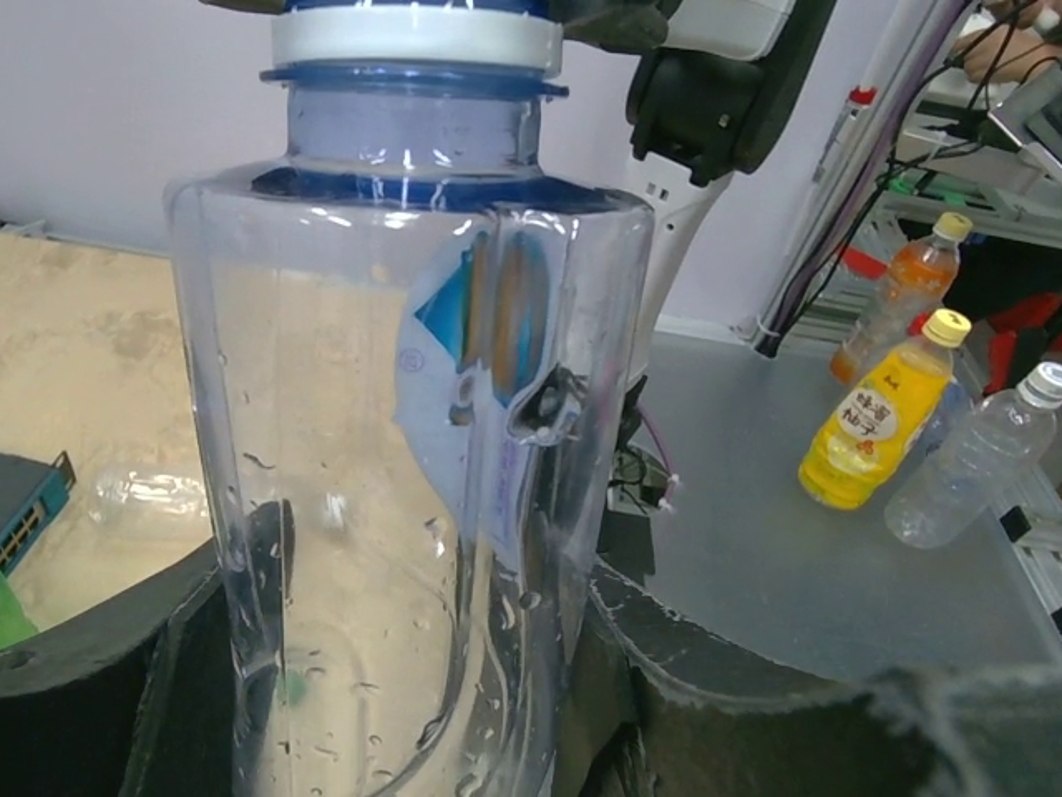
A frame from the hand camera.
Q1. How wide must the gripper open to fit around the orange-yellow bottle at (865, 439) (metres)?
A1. Maybe 0.065m.

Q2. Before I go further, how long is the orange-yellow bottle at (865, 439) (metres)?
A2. It measures roughly 0.219m.

